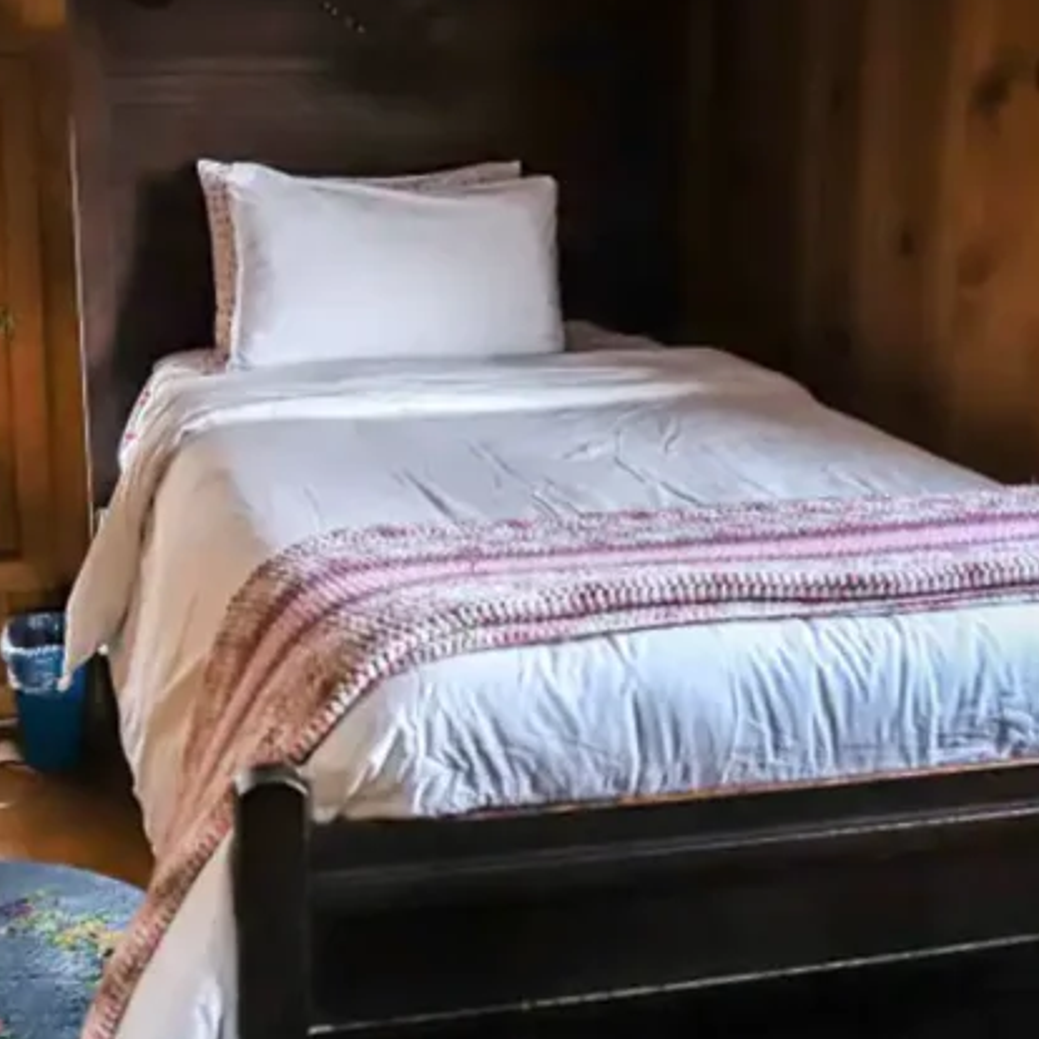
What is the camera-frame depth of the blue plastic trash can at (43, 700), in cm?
349.2
